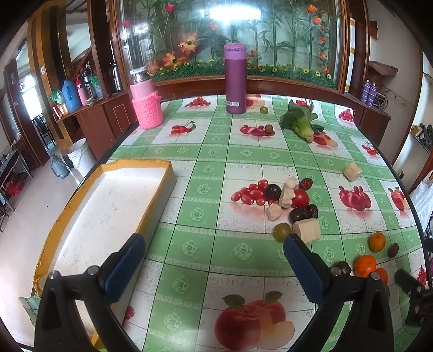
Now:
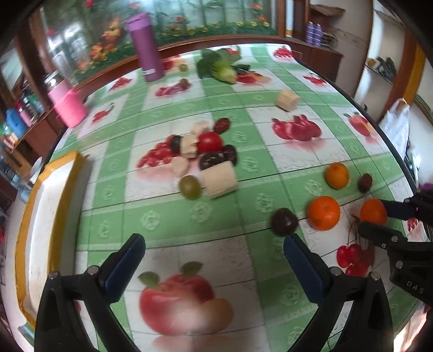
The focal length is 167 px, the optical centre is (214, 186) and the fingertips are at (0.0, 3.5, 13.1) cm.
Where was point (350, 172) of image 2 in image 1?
[385, 240]
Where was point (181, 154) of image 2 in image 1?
[279, 203]
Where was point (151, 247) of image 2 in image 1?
[241, 274]
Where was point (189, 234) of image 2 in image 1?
[275, 269]
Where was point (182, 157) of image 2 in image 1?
[279, 205]
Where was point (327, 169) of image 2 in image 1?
[371, 236]
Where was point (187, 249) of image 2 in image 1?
[272, 281]
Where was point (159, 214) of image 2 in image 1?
[251, 248]
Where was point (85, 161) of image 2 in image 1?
[172, 174]
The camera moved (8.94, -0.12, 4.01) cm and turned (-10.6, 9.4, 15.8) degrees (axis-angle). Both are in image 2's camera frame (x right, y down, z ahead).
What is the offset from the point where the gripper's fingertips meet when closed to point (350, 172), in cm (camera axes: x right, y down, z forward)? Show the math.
In image 1: (385, 240)
Lens distortion: too large to triangulate
Depth ≈ 17.8 cm
Right of the camera ≈ 19.4 cm
Down from the camera ≈ -2.1 cm
From the fingertips = (right, down, depth) - fingertips = (19.4, -2.1, 17.8) - (0.0, 3.5, 13.1) = (19.4, -5.6, 4.7) cm
Would the fingertips close on that exact spot? no
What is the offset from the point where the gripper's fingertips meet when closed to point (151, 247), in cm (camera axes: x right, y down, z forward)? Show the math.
In image 1: (241, 274)
Lens distortion: too large to triangulate
Depth ≈ 15.6 cm
Right of the camera ≈ -6.5 cm
Down from the camera ≈ 6.3 cm
From the fingertips = (right, down, depth) - fingertips = (-6.5, 6.3, 15.6) - (0.0, 3.5, 13.1) = (-6.5, 2.8, 2.5) cm
Would the fingertips close on that exact spot? no
